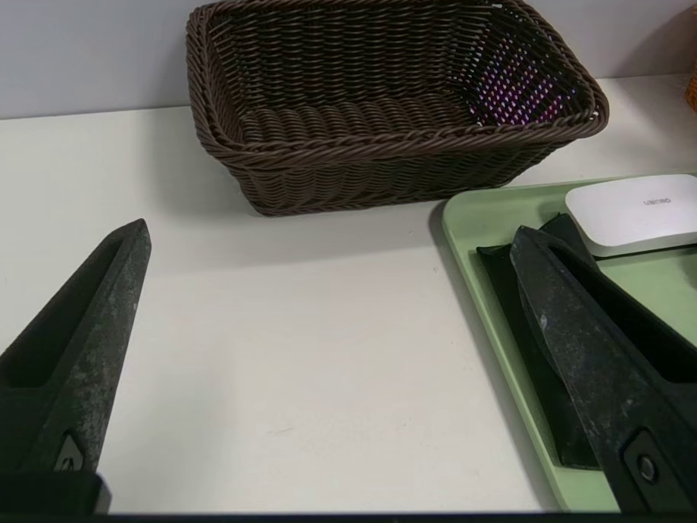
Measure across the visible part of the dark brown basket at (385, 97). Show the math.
Physical size ≈ 29.7 cm
Edge pixels: (193, 112), (590, 77)
Apparent size = √((590 - 193)² + (112 - 77)²) = 399 px
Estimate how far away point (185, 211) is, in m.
0.413
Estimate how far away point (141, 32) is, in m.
0.435
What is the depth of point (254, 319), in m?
0.351
